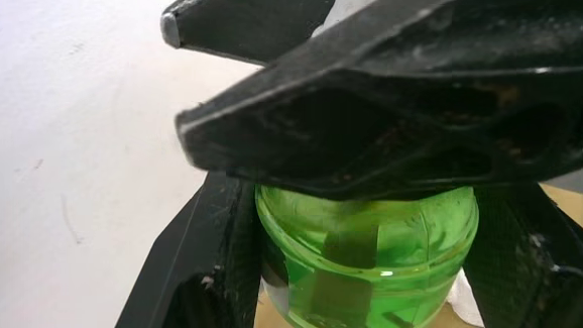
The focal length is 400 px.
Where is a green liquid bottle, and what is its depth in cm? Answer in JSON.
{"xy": [364, 250], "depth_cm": 6.3}
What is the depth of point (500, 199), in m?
0.07
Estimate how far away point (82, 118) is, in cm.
20.3
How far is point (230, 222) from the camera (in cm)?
6.3
